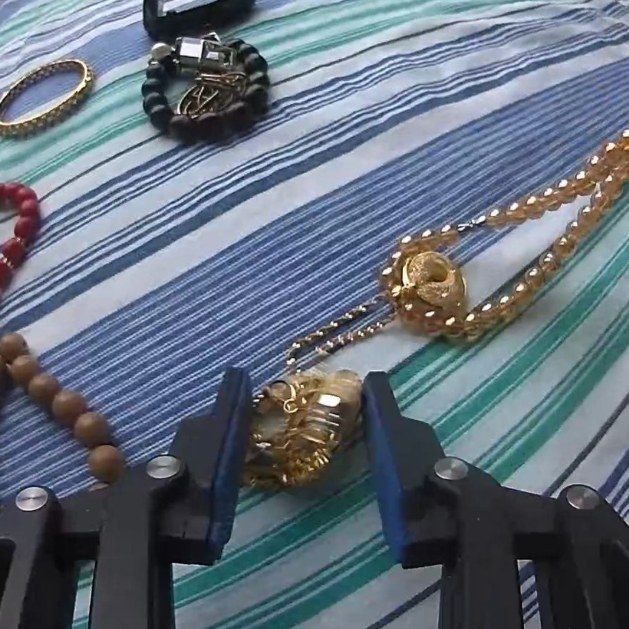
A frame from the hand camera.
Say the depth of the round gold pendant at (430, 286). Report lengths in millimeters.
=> Maybe 137 mm.
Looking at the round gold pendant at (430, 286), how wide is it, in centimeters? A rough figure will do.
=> 2 cm
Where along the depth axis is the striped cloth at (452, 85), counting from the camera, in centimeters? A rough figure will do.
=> Estimated at 20 cm.
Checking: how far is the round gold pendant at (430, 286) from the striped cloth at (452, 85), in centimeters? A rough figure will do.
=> Somewhere around 12 cm.
